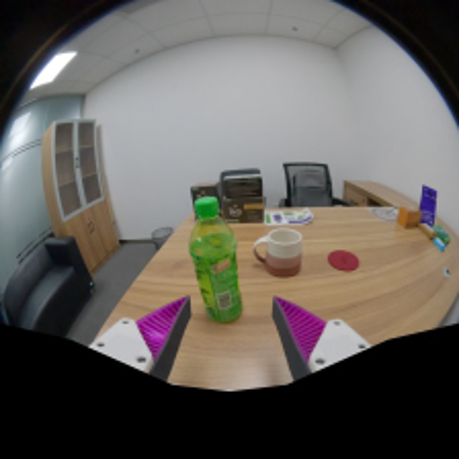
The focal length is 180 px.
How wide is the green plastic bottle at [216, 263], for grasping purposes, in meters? ~0.054 meters
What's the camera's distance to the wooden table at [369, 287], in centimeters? ~26.7 centimeters
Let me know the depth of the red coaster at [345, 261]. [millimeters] ~362 millimeters
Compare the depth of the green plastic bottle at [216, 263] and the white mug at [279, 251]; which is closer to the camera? The green plastic bottle
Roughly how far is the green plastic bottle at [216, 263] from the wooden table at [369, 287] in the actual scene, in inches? ~12.6 inches
